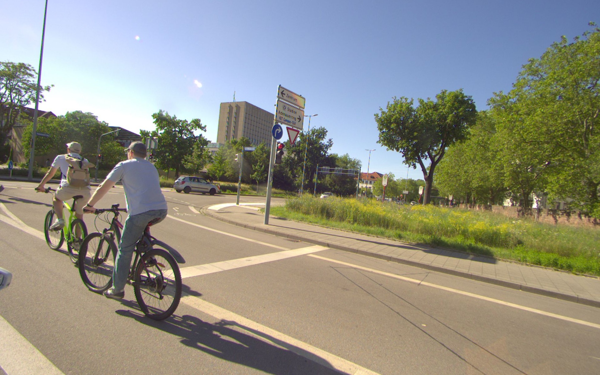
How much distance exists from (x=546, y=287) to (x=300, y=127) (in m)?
9.40

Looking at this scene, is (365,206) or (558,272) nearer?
(558,272)

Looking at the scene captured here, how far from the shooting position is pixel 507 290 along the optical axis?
6.86 m

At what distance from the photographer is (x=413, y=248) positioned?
1028cm

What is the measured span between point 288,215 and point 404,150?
1707 centimetres

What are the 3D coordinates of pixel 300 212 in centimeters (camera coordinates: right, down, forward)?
(-3, 85, 1583)

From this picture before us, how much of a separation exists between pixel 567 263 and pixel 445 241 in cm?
334

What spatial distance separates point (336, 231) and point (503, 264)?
221 inches

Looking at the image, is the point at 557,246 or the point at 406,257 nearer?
the point at 406,257

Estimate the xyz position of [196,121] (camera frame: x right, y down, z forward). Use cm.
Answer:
(-1867, -1276, 5475)

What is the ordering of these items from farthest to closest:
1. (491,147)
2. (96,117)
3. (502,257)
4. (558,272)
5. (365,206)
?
1. (96,117)
2. (491,147)
3. (365,206)
4. (502,257)
5. (558,272)

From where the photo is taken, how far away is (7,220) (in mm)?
7395

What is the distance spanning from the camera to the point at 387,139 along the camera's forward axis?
26.2 meters

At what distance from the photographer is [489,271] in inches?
322

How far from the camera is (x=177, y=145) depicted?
165ft

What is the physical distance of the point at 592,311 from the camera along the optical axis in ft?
19.9

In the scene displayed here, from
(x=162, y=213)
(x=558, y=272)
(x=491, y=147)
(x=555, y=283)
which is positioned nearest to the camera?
(x=162, y=213)

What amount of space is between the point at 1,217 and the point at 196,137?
50.0 metres

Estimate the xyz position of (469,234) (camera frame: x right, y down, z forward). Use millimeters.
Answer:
(6439, 1422, 11819)

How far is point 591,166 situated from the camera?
27.9m

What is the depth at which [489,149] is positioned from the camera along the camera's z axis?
3875cm

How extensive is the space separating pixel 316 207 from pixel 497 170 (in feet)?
107

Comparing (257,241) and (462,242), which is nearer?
(257,241)
